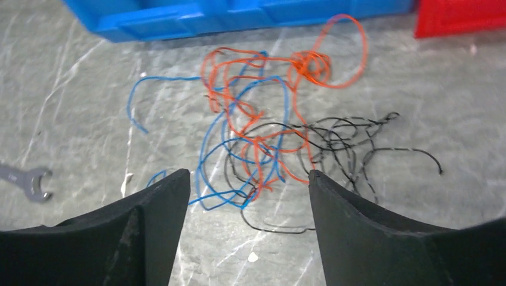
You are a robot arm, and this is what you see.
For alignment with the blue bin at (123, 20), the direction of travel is left.
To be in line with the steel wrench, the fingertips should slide 33.1 centimeters to the left.
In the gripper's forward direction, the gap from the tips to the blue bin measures 17.2 centimeters.
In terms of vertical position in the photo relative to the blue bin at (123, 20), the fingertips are further down.
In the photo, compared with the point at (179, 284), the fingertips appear higher.
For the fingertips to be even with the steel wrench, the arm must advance 11.3 centimeters.
